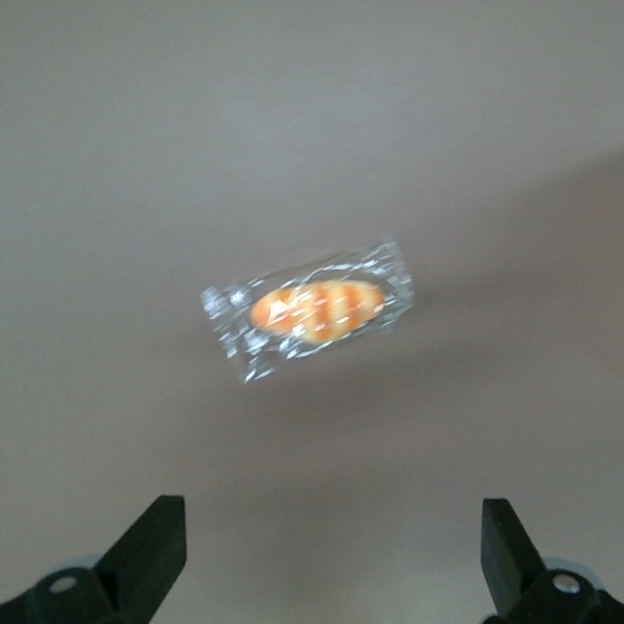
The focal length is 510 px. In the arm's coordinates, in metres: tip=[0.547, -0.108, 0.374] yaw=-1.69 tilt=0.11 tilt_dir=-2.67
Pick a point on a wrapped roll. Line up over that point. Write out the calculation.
Wrapped roll: at (312, 310)
Going straight down, the gripper lands at: (332, 288)
Gap right in the image ≈ -0.018 m
Gap up in the image ≈ -0.018 m
Image right, in the arm's axes = (cos(yaw), sin(yaw)) = (cos(-1.69), sin(-1.69)) = (-0.119, -0.993)
Image up, in the arm's axes = (-sin(yaw), cos(yaw)) = (0.993, -0.119)
Move = gap right * image right + gap up * image up = -0.018 * (-0.119, -0.993) + (-0.018) * (0.993, -0.119) = (-0.016, 0.020) m
New position = tip + move = (0.547, -0.108) + (-0.016, 0.020) = (0.531, -0.088) m
Length of the move = sqrt((-0.016)^2 + 0.020^2) = 0.026 m
Lined up before the move (within 0.02 m)? 0.026 >= 0.02, so no
